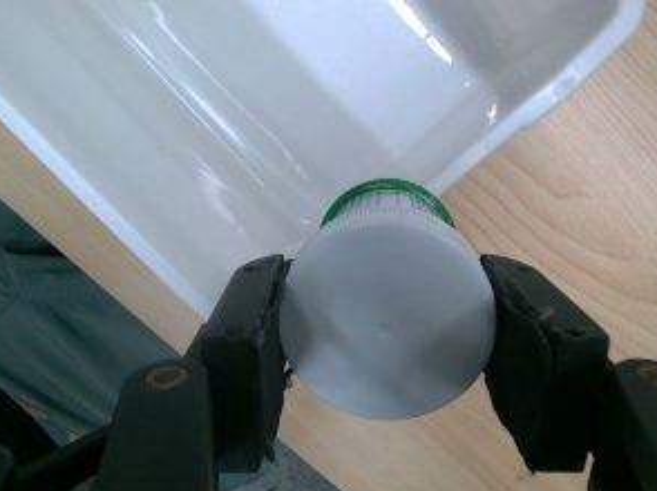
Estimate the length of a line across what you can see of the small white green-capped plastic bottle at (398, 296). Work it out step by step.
Physical size ~ 3.5 cm
Opposite edges: (294, 366), (471, 248)
Size in the image = sqrt((471 - 294)**2 + (366 - 248)**2) = 213 px
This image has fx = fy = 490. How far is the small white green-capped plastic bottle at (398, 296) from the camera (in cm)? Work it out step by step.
Depth = focal length * physical size / size in the image = 490 * 3.5 / 213 = 8.1 cm
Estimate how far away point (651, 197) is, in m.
0.269
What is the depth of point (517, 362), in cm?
7.5
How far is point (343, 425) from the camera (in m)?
0.338
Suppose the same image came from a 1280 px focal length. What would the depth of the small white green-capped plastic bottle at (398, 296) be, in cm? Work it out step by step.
Depth = focal length * physical size / size in the image = 1280 * 3.5 / 213 = 21.0 cm
